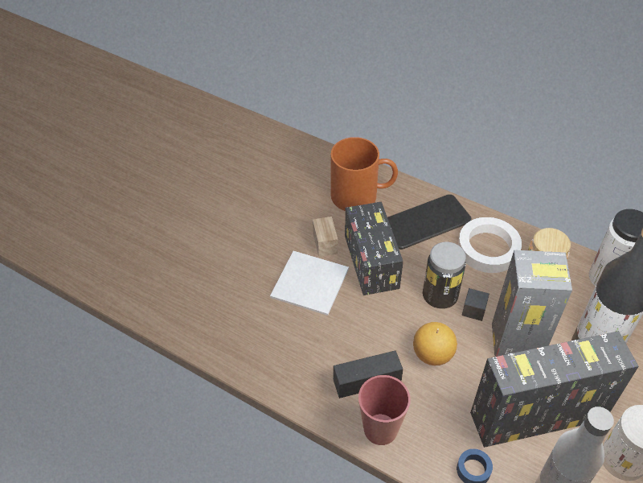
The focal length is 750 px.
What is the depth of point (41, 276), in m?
1.317
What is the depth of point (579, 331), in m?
1.173
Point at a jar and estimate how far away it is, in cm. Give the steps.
Position in the image: (444, 274)
Edges: (426, 271), (462, 278)
Size in pixels = √((462 − 426)² + (278 − 271)²) = 37 px
True size ≈ 5.9 cm
Depth = focal length × true size ÷ size in pixels = 750 × 5.9 ÷ 37 = 119.6 cm
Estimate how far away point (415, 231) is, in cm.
136.4
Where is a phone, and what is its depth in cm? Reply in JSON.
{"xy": [427, 220], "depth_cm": 138.0}
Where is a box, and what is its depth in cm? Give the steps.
Position in the image: (530, 301)
Edges: (500, 295), (561, 313)
Size in pixels = √((561 − 500)² + (313 − 295)²) = 64 px
True size ≈ 9.8 cm
Depth = focal length × true size ÷ size in pixels = 750 × 9.8 ÷ 64 = 114.8 cm
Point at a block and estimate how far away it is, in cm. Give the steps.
Position in the image: (363, 370)
Edges: (334, 382), (401, 365)
Size in pixels = √((401 − 334)² + (382 − 365)²) = 69 px
True size ≈ 10.6 cm
Depth = focal length × true size ÷ size in pixels = 750 × 10.6 ÷ 69 = 115.2 cm
